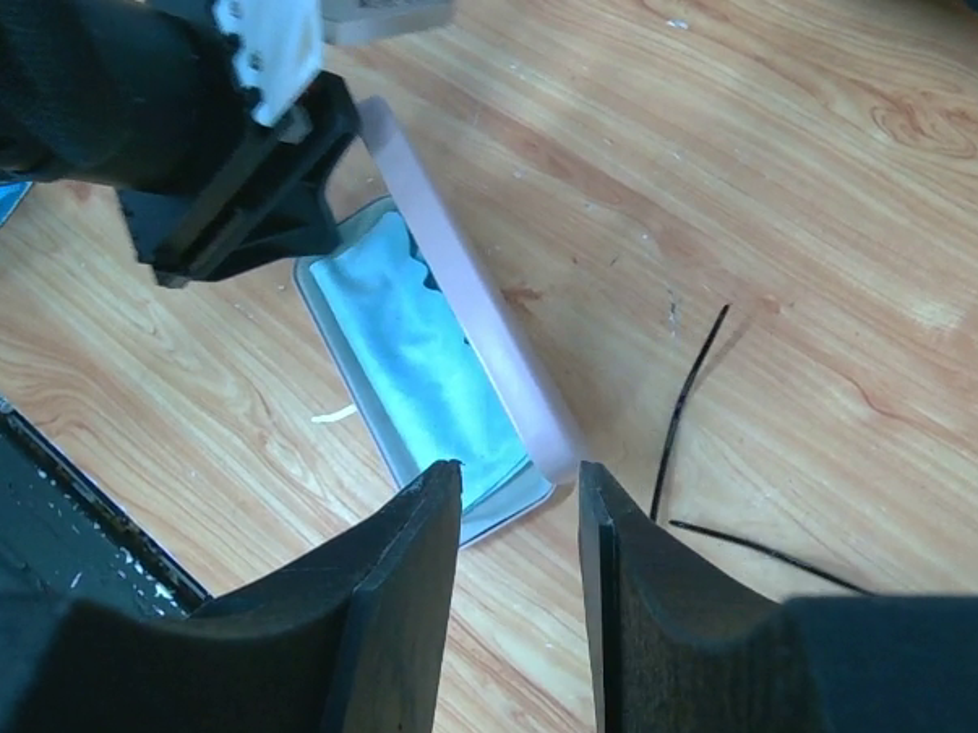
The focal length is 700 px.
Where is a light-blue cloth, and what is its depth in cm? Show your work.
Position in the image: (406, 336)
Edge pixels: (355, 243), (489, 493)
Size in pixels = sqrt((489 - 355)^2 + (493 - 243)^2) = 284 px
Actual size: about 13.6 cm
Depth = focal length * actual size / size in pixels = 700 * 13.6 / 284 = 33.5 cm
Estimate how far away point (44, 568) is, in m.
0.35
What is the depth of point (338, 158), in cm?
24.0
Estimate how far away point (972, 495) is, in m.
0.28
